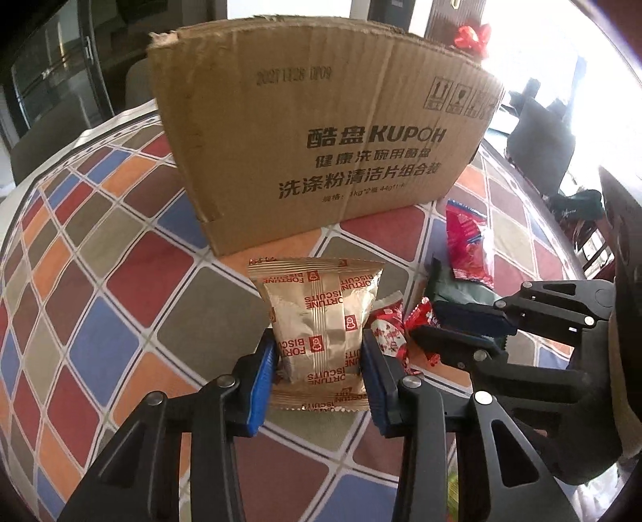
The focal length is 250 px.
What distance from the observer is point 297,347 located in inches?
3.98

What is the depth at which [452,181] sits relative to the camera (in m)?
0.200

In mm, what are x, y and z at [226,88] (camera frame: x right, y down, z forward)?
(-36, -73, 72)

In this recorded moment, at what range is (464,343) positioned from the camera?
110 mm

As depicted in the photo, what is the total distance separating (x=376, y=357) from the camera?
0.094 metres

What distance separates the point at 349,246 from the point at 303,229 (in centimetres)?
3.7

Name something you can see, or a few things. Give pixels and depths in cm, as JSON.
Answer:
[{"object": "cardboard box", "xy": [321, 133], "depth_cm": 11.1}, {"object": "table", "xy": [120, 281], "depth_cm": 15.8}]

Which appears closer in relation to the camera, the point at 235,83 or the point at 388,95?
the point at 235,83

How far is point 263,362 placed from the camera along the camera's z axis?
9.0cm

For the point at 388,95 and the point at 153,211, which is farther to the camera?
the point at 153,211

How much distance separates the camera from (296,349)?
0.331ft

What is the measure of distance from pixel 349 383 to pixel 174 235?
178 mm

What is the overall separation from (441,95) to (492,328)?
14.2cm

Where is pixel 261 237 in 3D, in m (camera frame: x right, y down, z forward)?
(-0.041, -0.025, 0.173)

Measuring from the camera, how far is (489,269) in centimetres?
17.1

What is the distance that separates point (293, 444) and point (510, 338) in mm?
192

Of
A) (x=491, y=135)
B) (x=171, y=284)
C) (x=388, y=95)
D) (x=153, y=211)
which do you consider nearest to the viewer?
(x=388, y=95)

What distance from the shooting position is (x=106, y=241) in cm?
17.5
